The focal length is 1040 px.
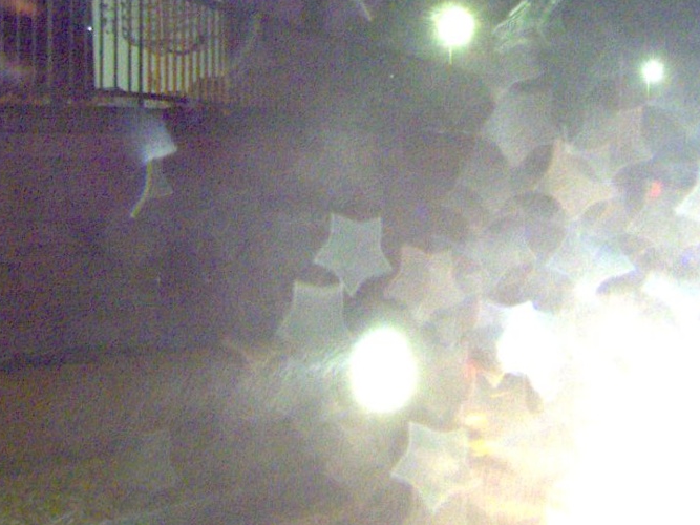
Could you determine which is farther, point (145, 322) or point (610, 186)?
point (145, 322)

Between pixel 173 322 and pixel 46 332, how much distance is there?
1.17 metres

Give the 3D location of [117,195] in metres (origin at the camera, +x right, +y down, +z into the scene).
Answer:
(-1.77, -0.48, 7.74)

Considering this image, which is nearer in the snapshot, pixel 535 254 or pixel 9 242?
pixel 535 254

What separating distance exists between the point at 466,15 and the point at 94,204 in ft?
201

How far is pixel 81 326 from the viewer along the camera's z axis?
757 centimetres

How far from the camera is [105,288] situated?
771 centimetres

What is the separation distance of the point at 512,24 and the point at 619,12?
100.0 feet

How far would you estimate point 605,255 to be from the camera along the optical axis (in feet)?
15.8

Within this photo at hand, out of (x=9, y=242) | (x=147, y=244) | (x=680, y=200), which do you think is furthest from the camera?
(x=147, y=244)

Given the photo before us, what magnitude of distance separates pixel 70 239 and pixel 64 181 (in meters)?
0.41

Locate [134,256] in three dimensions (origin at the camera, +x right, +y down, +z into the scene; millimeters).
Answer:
(-1654, -40, 7880)

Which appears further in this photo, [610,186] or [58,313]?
[58,313]

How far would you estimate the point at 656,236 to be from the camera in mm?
5744

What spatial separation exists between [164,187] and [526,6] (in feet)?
201

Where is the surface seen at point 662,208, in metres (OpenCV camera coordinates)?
(1.64, -0.28, 5.77)

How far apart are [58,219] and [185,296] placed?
1408 millimetres

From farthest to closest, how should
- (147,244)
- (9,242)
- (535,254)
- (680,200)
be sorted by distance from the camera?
(147,244), (9,242), (680,200), (535,254)

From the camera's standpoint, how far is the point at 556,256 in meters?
4.97

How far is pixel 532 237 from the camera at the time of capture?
4.94m

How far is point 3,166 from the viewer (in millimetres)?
7054

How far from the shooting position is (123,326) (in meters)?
7.81

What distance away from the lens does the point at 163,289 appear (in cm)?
812
